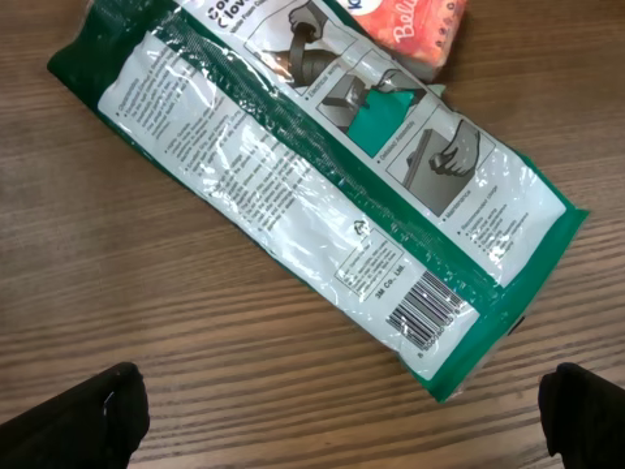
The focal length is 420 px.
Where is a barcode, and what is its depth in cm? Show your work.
Position in the image: (425, 312)
Edges: (406, 337), (446, 287)
Apparent size = sqrt((446 - 406)**2 + (337 - 287)**2) = 64 px
Real size ~ 3.5 cm
Distance = focal length * real size / apparent size = 420 * 3.5 / 64 = 23.0 cm
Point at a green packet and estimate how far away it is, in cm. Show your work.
Position in the image: (414, 219)
Edges: (247, 233), (391, 58)
Apparent size = sqrt((391 - 247)**2 + (233 - 58)**2) = 227 px
Real size ~ 12.0 cm
Distance = focal length * real size / apparent size = 420 * 12.0 / 227 = 22.2 cm
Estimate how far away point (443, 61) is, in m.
0.25
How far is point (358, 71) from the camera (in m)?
0.22
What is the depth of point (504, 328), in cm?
23.6
